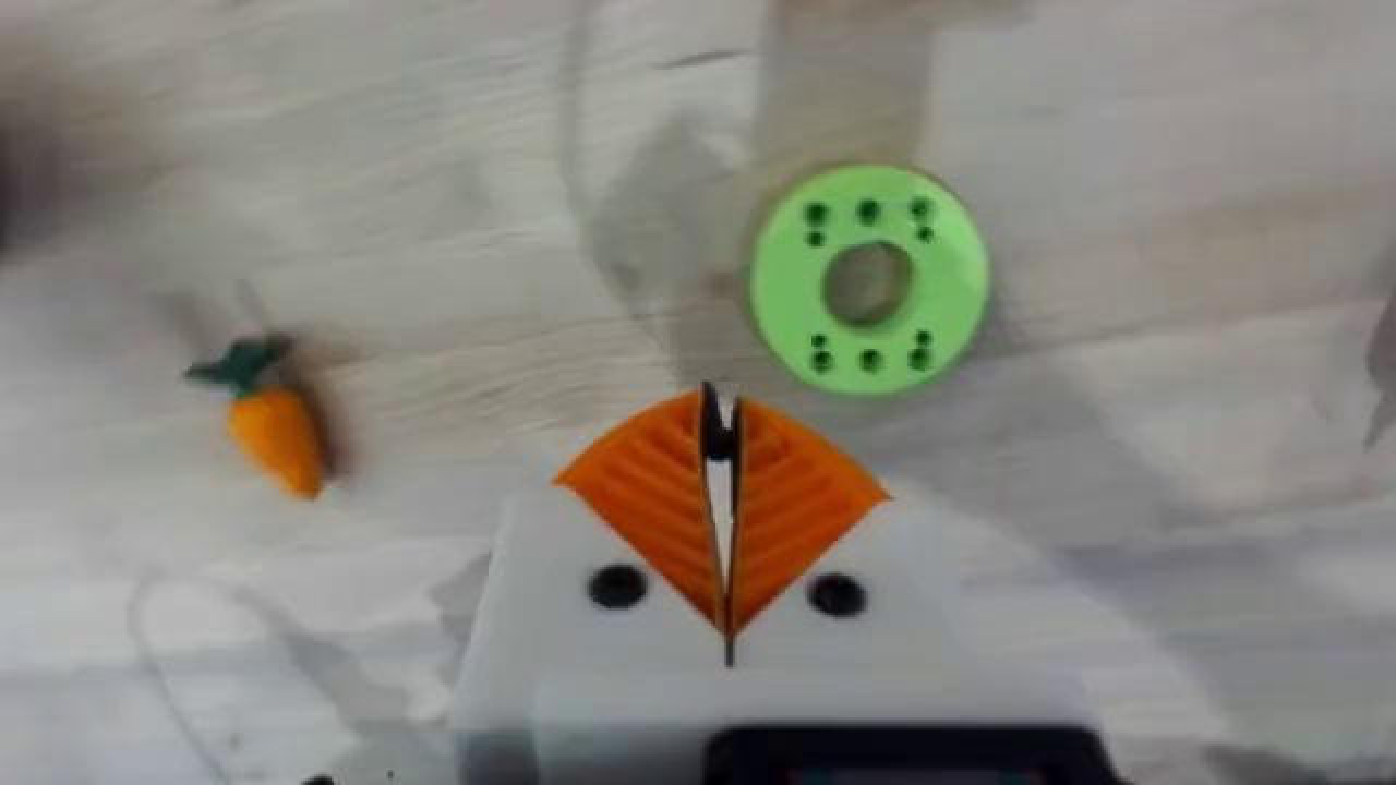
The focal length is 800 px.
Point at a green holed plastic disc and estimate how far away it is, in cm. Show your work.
Pixel: (860, 206)
Endpoints: (751, 281), (989, 281)
Size in pixels = 989 − 751 = 238 px
Physical size ≈ 8.9 cm
Depth = focal length × physical size ÷ size in pixels = 800 × 8.9 ÷ 238 = 29.9 cm
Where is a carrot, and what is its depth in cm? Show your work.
Pixel: (273, 432)
Endpoints: (227, 349), (322, 480)
Size in pixels = √((322 − 227)² + (480 − 349)²) = 162 px
Physical size ≈ 6.8 cm
Depth = focal length × physical size ÷ size in pixels = 800 × 6.8 ÷ 162 = 33.6 cm
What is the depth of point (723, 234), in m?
0.32
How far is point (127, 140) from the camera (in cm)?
32.1
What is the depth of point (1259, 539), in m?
0.35
